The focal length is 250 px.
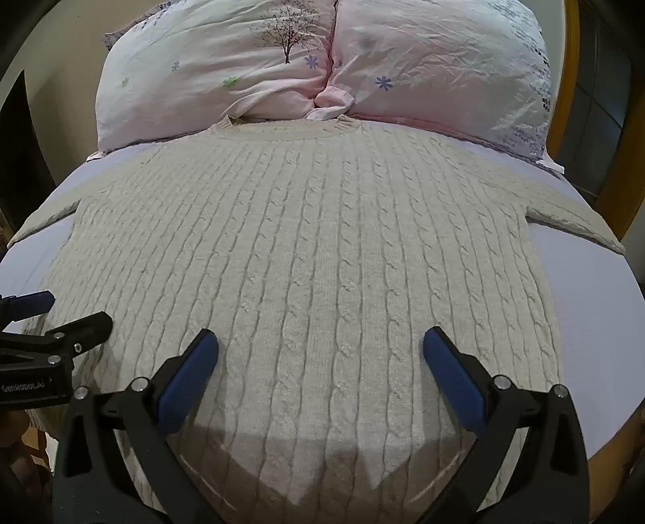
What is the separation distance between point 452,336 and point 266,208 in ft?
0.51

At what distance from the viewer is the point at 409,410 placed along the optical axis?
3.71 inches

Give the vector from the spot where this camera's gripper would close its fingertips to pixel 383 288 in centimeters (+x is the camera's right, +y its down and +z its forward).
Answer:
(3.4, -2.3, 0.9)

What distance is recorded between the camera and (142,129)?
32.0cm

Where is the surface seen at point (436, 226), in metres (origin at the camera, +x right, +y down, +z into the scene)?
(0.086, -0.028, 0.171)

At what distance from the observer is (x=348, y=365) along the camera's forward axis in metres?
0.11

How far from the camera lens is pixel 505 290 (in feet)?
0.44

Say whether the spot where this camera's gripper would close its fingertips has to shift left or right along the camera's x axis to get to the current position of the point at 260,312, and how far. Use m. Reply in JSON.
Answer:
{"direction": "left", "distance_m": 0.034}

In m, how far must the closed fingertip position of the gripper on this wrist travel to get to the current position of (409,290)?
0.05

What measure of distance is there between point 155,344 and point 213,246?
7.7 centimetres

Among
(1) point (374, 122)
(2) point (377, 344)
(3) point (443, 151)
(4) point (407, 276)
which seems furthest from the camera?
(1) point (374, 122)

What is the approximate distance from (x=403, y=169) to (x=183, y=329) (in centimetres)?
23.4

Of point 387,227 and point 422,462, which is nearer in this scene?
point 422,462

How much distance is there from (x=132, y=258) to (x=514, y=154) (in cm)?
55.5

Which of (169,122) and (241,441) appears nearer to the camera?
(241,441)

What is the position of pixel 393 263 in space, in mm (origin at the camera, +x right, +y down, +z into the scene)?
(44, -1, 150)

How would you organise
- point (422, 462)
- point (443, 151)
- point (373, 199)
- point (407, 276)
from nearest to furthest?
point (422, 462), point (407, 276), point (373, 199), point (443, 151)

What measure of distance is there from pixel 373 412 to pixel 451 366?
0.132ft

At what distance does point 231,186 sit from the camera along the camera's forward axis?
207 millimetres

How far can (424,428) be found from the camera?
87 millimetres

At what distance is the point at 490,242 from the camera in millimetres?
160

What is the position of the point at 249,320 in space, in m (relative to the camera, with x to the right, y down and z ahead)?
(-0.038, 0.029, 0.124)

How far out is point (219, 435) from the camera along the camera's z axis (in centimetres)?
8.5

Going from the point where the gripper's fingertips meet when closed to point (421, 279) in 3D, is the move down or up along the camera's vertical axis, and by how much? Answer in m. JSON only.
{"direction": "up", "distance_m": 0.027}

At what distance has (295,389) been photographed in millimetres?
102

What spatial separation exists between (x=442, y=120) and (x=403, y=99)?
0.240ft

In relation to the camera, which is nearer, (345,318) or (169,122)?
(345,318)
